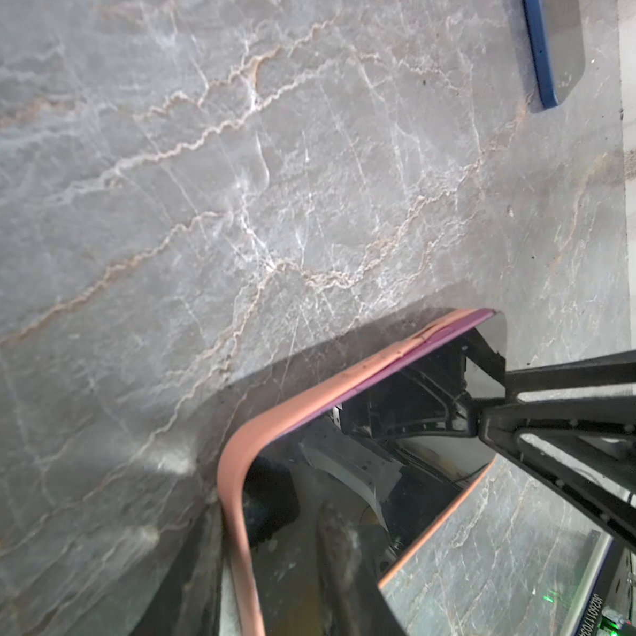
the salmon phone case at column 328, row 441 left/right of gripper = right
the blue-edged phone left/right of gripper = right
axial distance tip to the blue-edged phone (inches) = 8.0
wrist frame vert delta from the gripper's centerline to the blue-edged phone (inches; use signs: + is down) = -5.4
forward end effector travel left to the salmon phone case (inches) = 0.8
